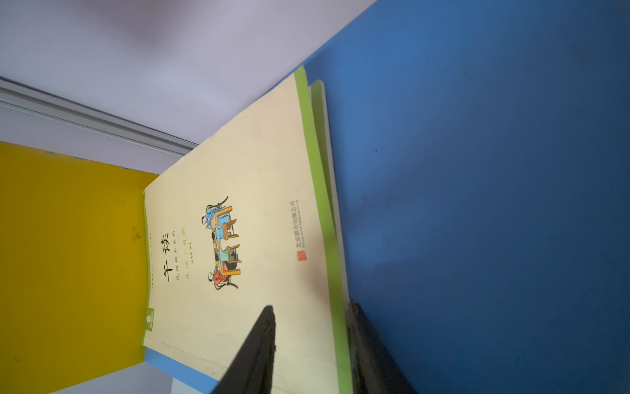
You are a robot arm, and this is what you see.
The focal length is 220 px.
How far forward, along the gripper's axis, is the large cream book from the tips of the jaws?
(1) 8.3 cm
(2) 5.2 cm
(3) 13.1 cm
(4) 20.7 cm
2
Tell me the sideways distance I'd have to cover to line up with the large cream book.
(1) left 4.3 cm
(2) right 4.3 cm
1
